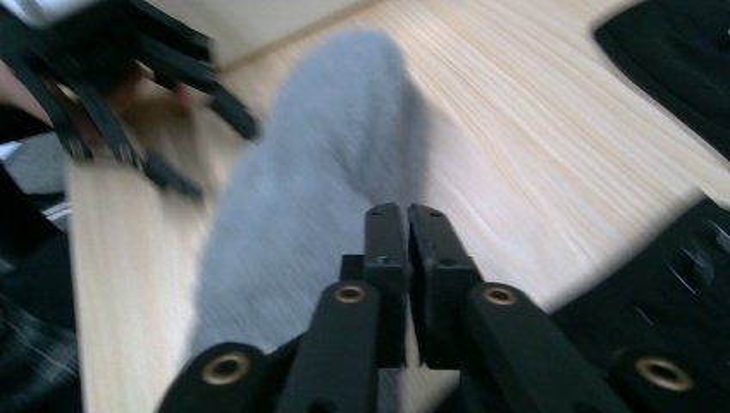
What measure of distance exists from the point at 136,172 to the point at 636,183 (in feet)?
1.040

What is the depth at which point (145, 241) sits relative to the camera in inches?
9.24

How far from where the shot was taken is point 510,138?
0.228 metres

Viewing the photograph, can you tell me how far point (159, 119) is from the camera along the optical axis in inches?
11.50

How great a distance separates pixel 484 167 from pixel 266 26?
0.217 meters

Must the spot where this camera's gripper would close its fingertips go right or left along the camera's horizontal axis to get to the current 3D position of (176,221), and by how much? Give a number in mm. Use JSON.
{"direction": "left", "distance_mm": 129}

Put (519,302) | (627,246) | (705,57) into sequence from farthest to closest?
(705,57), (627,246), (519,302)

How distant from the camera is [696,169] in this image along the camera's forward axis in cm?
19.9

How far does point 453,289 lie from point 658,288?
0.497 ft

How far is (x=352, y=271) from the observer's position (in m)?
0.087

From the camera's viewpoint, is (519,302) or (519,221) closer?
(519,302)

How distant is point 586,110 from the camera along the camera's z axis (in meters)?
0.229

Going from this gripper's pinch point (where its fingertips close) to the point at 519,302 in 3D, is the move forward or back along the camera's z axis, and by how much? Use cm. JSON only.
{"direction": "back", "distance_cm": 4.7}

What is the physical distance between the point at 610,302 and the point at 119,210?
0.293 meters

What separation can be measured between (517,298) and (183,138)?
0.273m

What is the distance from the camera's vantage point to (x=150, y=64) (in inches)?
9.58

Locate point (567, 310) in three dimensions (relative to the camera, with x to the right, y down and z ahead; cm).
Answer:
(9.5, 4.9, 17.3)

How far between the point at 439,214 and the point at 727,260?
0.158m

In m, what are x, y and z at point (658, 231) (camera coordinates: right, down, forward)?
(0.146, 0.013, 0.185)

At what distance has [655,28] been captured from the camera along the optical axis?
23.7 cm

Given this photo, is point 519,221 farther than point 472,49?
No

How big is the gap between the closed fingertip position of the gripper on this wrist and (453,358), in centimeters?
4.5

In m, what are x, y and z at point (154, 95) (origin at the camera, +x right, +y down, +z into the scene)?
(-0.175, -0.092, 0.309)

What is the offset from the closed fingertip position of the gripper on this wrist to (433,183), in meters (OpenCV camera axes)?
(0.032, -0.020, 0.109)

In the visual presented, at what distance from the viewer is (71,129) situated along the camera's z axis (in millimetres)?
218

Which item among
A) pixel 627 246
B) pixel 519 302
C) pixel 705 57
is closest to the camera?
pixel 519 302
